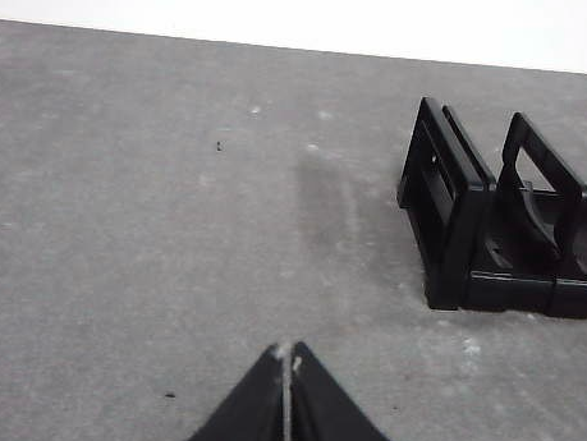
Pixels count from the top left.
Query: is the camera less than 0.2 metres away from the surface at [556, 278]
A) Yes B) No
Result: B
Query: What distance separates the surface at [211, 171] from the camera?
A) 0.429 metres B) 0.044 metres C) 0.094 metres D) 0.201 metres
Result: A
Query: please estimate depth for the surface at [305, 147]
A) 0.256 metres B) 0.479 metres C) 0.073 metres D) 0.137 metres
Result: B
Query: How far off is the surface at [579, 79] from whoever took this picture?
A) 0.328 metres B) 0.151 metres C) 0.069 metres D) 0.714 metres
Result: D
